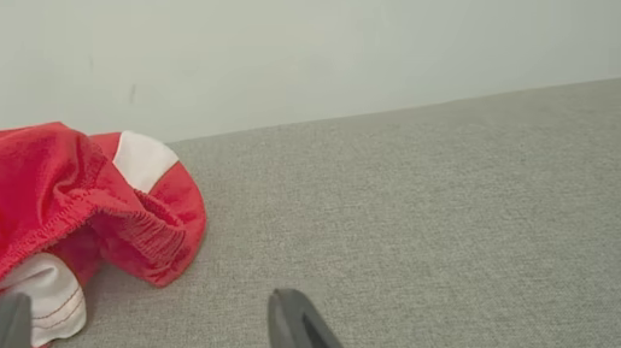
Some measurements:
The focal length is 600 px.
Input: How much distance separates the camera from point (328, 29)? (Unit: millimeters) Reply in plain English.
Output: From the lens, point (328, 29) is about 599 millimetres away.
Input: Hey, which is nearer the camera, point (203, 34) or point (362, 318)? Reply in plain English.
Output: Looking at point (203, 34) and point (362, 318), what sits nearer the lens is point (362, 318).
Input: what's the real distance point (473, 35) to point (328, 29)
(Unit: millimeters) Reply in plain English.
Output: The distance separating point (473, 35) and point (328, 29) is roughly 131 millimetres.
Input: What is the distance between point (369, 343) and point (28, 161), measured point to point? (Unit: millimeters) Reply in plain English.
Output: The estimated distance from point (28, 161) to point (369, 343) is 162 millimetres.
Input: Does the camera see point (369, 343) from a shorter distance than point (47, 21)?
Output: yes
